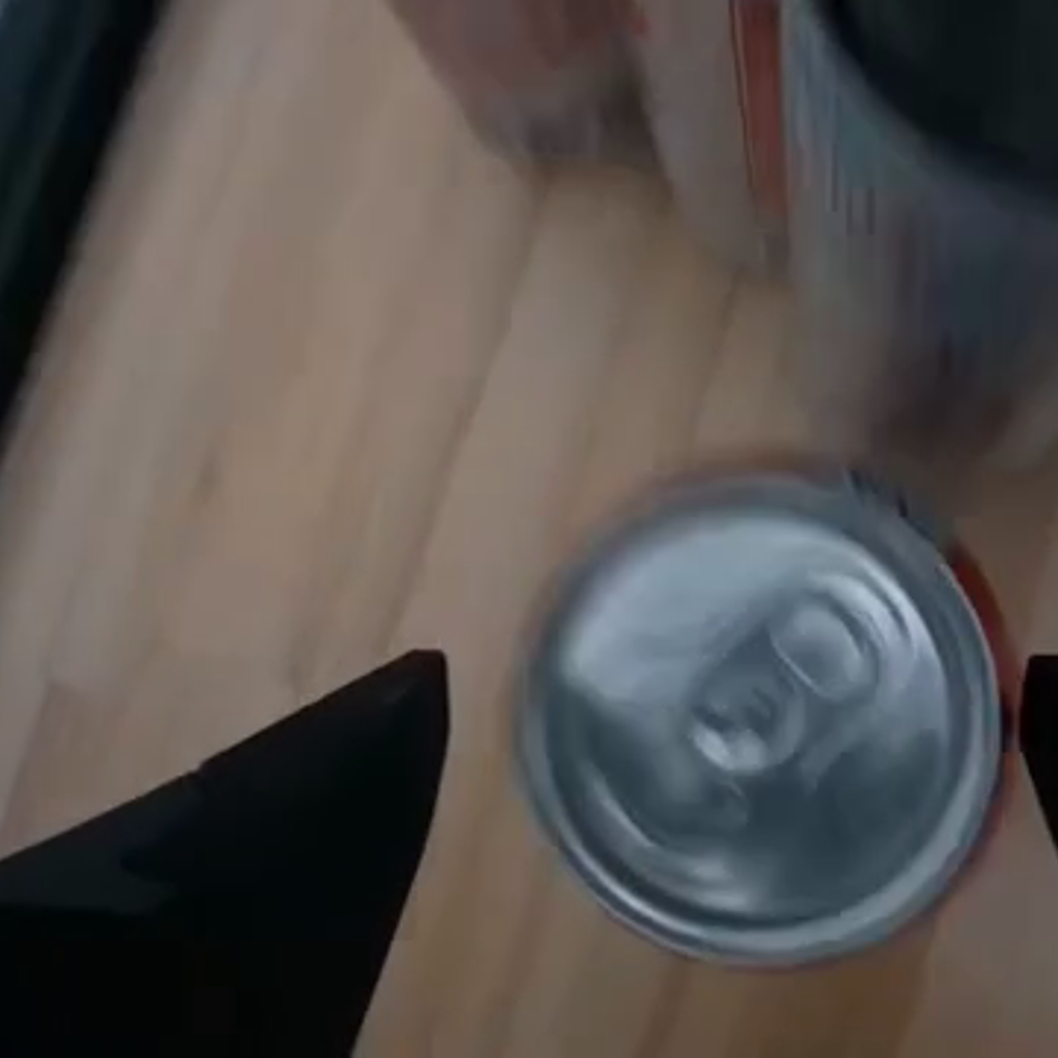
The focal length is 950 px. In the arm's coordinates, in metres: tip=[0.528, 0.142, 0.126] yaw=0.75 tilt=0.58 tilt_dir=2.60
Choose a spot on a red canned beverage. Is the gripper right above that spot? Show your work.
Red canned beverage: at (765, 718)
Going straight down, the gripper lands at: (746, 702)
Gap right in the picture: about 0.002 m
Gap up in the picture: about -0.002 m
Picture right, in the arm's axes = (cos(yaw), sin(yaw)) = (cos(0.75), sin(0.75)) = (0.732, 0.682)
Picture up, in the arm's axes = (-sin(yaw), cos(yaw)) = (-0.682, 0.732)
Move = gap right * picture right + gap up * picture up = 0.002 * (0.732, 0.682) + (-0.002) * (-0.682, 0.732) = (0.003, 0.000) m
New position = tip + move = (0.528, 0.142) + (0.003, 0.000) = (0.531, 0.142) m
Distance to move = sqrt(0.003^2 + 0.000^2) = 0.003 m
Lined up (within 0.02 m)? 0.003 < 0.02, so yes
